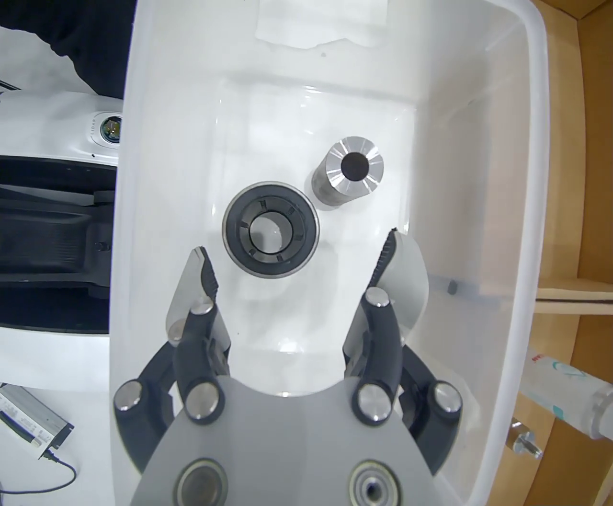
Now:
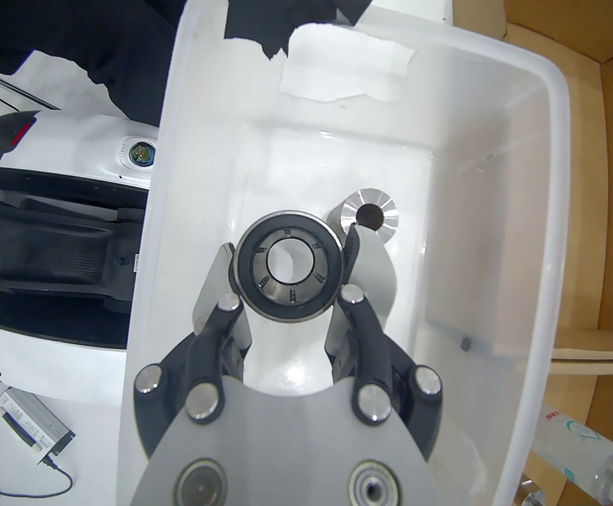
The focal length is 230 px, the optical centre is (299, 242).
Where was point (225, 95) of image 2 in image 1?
[198, 45]
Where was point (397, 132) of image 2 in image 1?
[380, 85]
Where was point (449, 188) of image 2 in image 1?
[433, 141]
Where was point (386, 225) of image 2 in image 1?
[371, 176]
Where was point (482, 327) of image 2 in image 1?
[468, 270]
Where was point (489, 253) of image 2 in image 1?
[473, 198]
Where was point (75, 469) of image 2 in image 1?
[78, 460]
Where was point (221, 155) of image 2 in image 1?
[197, 113]
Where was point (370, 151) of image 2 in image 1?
[353, 107]
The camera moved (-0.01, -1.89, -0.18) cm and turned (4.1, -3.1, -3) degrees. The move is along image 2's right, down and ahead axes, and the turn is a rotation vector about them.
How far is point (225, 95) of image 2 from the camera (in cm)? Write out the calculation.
In image 1: (198, 45)
Lens distortion: too large to triangulate
Depth by eye ≈ 15.7 cm
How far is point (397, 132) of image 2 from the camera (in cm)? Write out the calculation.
In image 1: (380, 85)
Lens distortion: too large to triangulate
Depth by eye ≈ 18.4 cm
